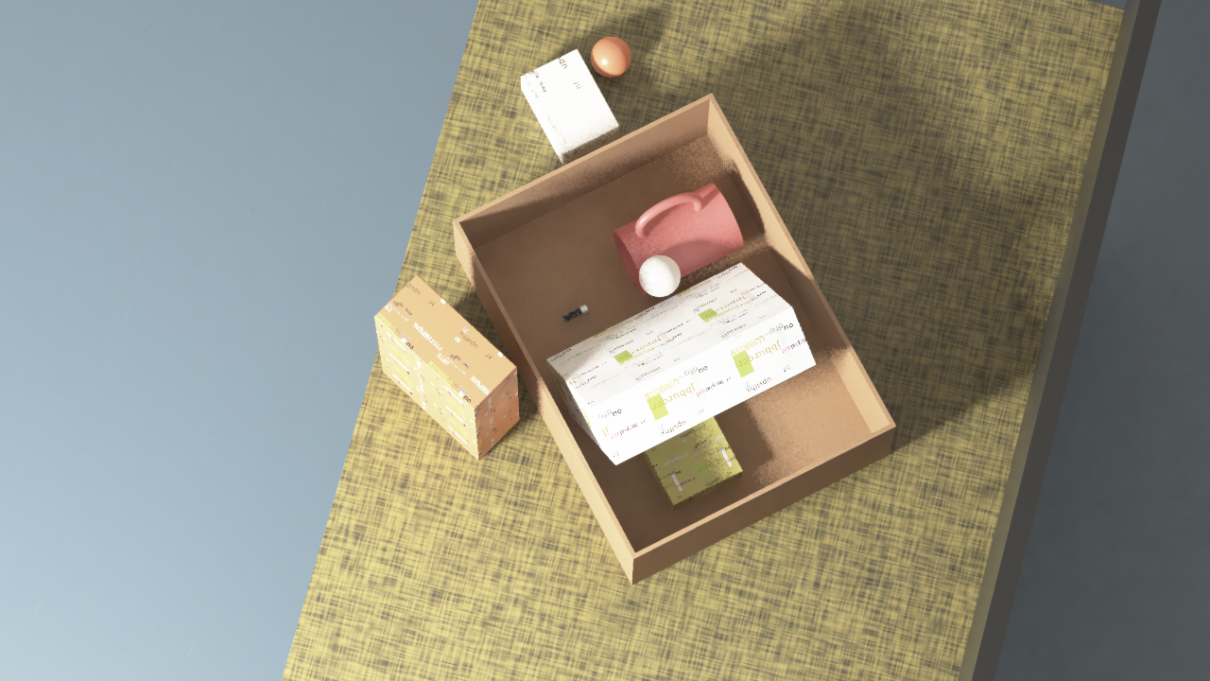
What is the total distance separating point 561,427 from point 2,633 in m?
1.120

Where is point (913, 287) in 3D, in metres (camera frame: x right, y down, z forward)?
(0.323, -0.056, 4.732)

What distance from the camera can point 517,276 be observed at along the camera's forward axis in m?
4.730

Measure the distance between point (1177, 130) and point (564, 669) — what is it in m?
1.376

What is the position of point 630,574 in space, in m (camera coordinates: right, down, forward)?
(0.026, 0.239, 4.614)

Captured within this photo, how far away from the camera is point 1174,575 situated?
5.453 meters

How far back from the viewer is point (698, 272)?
4.732 meters

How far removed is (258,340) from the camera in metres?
5.526

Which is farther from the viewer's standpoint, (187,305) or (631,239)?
(187,305)

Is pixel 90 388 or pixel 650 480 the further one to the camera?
pixel 90 388

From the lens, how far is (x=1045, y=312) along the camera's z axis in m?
4.725

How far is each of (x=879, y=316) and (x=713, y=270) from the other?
0.180 m

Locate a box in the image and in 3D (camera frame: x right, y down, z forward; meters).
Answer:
(570, 107), at (-0.036, -0.245, 4.742)

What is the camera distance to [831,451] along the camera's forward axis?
4.680m

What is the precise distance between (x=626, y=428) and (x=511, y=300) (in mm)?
266

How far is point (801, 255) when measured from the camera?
15.142 feet

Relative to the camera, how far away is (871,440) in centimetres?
456.9
